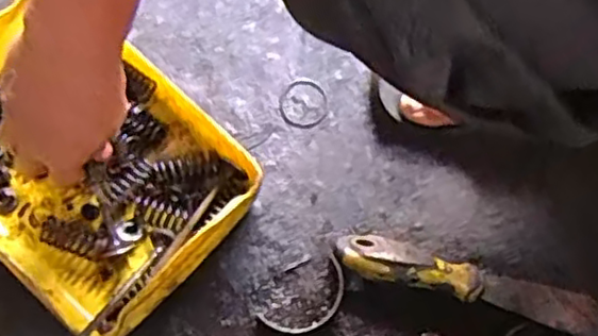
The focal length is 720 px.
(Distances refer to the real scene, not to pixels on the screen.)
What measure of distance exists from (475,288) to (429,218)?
0.07m

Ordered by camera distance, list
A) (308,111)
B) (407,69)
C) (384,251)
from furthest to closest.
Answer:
1. (308,111)
2. (384,251)
3. (407,69)

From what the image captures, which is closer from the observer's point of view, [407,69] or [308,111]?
[407,69]

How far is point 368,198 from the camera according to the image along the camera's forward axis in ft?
1.87

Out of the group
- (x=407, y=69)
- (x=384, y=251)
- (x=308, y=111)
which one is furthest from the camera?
(x=308, y=111)

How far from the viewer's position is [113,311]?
0.50 m

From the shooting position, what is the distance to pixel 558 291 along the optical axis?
1.808 ft

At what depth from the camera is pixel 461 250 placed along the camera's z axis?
1.839ft

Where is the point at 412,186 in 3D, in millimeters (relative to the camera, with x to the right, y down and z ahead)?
(89, 15, 574)

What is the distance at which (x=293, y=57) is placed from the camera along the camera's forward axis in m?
0.60

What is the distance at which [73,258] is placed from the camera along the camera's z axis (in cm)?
54.3

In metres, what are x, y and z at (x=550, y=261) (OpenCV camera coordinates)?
(0.193, 0.072, 0.563)

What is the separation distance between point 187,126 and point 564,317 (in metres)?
0.32

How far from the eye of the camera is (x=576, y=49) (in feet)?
0.92

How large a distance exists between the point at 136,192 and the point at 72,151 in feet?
0.29

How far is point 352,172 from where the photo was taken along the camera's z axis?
575 mm

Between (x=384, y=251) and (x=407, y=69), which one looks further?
(x=384, y=251)

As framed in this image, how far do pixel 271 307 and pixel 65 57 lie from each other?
246 millimetres

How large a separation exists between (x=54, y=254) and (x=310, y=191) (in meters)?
0.20

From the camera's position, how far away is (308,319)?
0.55 metres

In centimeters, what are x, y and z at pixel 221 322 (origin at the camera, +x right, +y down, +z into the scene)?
(-5.9, 11.8, 54.2)

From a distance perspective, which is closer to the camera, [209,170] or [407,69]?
[407,69]

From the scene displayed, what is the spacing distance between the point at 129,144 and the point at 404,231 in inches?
8.80
